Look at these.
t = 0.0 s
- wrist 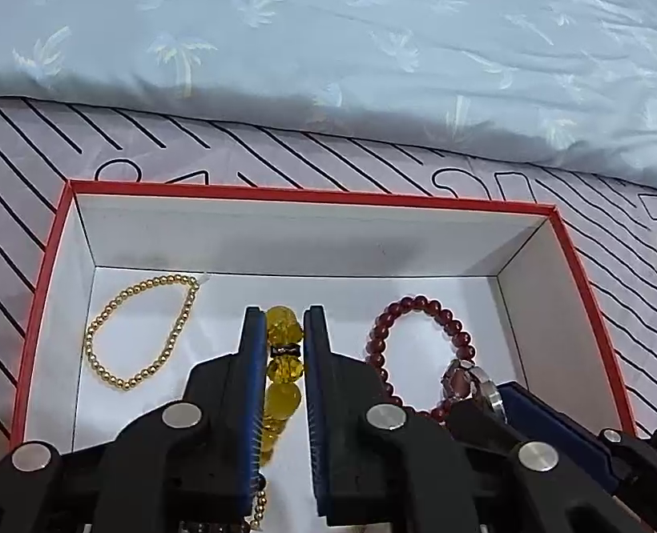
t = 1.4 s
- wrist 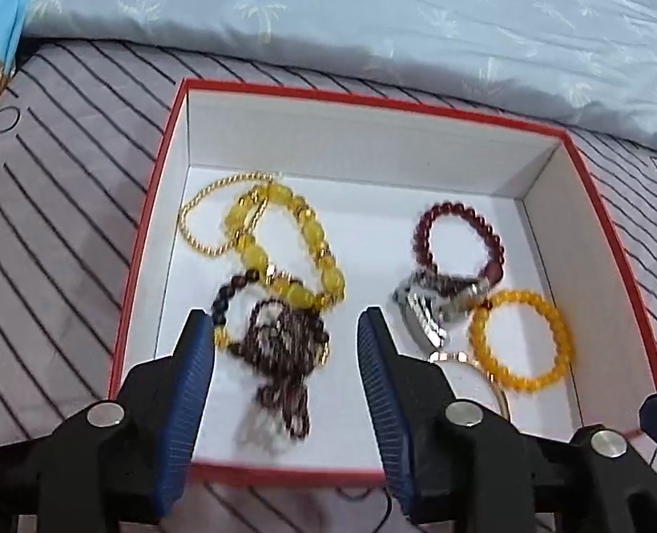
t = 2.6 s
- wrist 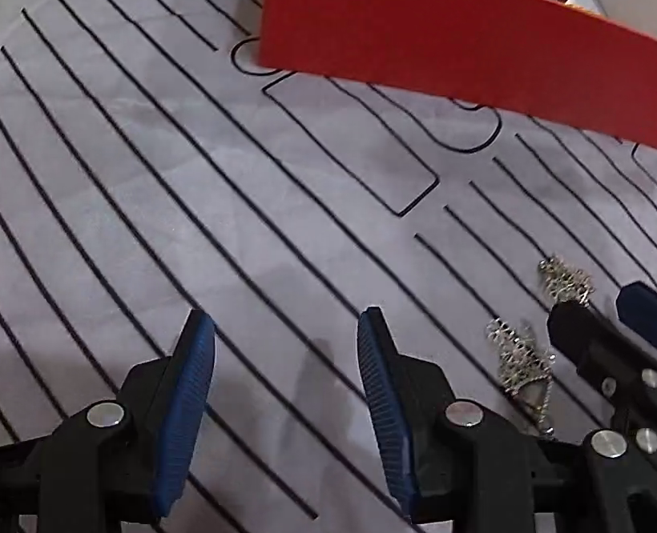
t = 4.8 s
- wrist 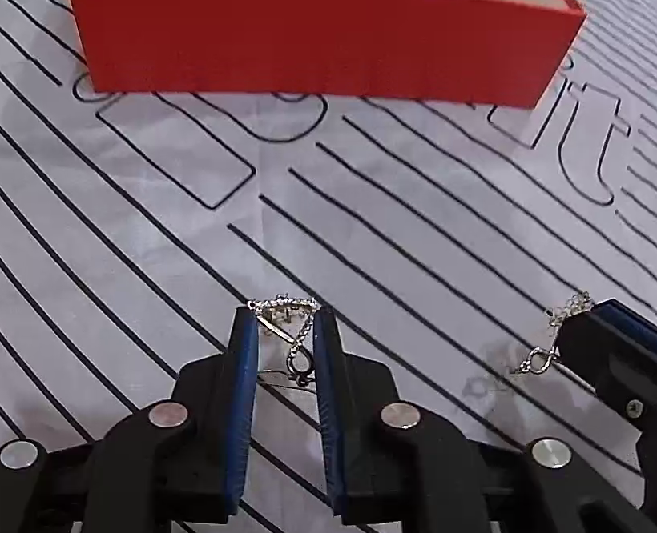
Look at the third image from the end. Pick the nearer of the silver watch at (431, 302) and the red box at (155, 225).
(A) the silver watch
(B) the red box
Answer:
B
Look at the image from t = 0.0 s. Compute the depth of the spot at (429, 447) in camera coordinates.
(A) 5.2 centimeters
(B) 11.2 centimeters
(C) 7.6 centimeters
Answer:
C
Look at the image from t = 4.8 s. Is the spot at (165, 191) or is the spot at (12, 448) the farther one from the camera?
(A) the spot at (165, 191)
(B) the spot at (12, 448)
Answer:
A
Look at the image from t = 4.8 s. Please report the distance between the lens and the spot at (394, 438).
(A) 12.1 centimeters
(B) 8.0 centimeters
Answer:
B
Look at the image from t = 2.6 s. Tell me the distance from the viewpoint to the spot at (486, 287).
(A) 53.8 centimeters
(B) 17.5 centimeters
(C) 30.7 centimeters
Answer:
B
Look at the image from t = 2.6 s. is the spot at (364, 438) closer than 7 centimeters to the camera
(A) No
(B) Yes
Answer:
A
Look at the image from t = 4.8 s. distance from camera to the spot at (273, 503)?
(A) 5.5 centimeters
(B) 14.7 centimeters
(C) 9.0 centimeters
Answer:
B
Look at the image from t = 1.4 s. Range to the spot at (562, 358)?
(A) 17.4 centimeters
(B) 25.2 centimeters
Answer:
B
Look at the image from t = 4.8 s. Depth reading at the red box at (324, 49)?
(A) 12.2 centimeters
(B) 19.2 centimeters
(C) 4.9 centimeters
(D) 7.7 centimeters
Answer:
B
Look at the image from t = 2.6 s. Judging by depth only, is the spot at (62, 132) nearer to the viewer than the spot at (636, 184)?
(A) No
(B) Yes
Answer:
B
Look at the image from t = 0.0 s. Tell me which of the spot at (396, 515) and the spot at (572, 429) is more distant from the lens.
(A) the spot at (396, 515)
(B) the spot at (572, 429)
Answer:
B
